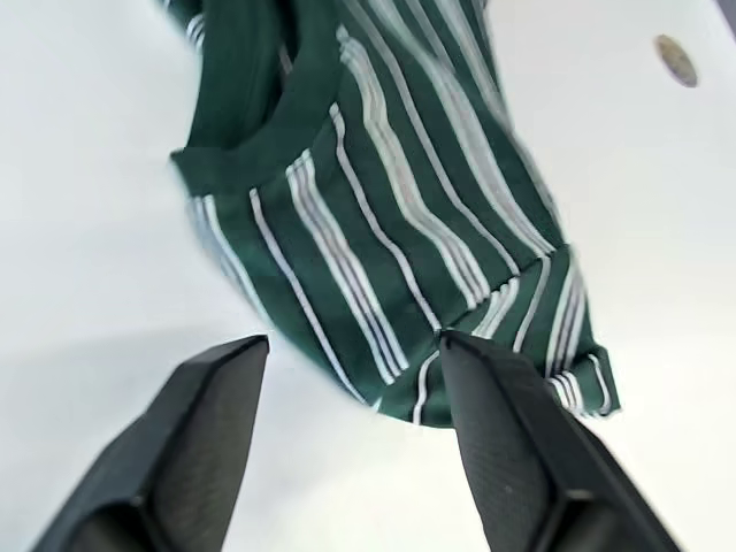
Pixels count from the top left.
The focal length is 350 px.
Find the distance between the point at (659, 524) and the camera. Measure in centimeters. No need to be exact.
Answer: ~5 centimeters
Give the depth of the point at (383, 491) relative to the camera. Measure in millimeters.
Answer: ~149 millimeters
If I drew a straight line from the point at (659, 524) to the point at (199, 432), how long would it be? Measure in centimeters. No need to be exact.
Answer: ~7 centimeters
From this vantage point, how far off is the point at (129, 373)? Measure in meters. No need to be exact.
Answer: ~0.13 meters
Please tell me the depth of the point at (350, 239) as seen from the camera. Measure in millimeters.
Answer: ~159 millimeters
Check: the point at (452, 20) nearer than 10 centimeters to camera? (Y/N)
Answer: N
